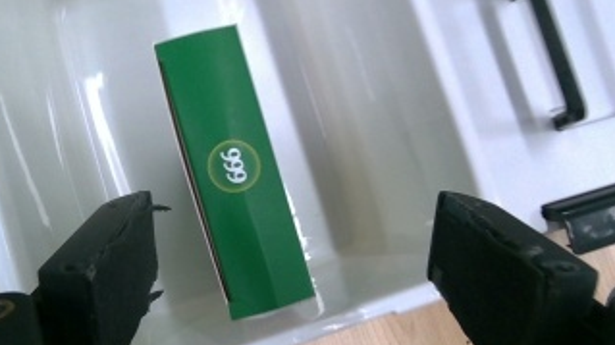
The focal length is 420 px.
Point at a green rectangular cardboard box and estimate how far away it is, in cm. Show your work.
Position in the image: (224, 143)
Edges: (192, 35), (273, 309)
Size in pixels = sqrt((273 - 192)^2 + (309 - 35)^2) = 286 px
Real size: about 9.5 cm
Distance from the camera = focal length * real size / size in pixels = 420 * 9.5 / 286 = 14.0 cm
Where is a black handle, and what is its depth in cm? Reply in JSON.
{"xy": [556, 53], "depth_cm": 24.3}
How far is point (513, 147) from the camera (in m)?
0.267
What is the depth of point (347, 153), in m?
0.278
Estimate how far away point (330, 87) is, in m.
0.284
